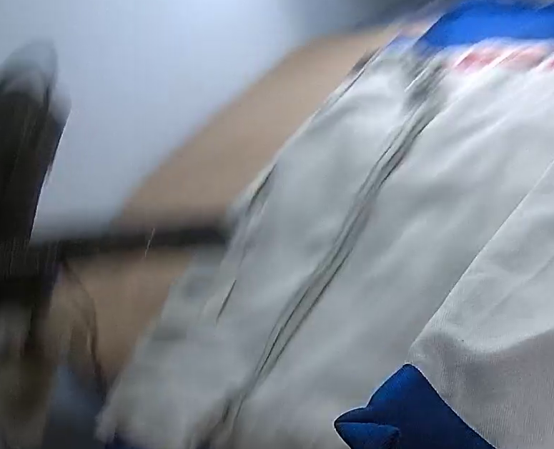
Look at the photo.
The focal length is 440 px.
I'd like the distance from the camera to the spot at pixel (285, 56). 82.5 cm.
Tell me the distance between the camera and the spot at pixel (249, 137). 55.0 cm.
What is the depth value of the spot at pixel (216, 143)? 59.9 cm.
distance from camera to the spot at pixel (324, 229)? 30.6 cm.
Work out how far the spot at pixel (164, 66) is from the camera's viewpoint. 66.2 cm.
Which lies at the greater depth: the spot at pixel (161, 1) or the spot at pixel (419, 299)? The spot at pixel (161, 1).
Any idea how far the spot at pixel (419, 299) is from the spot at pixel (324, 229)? 9.7 cm.
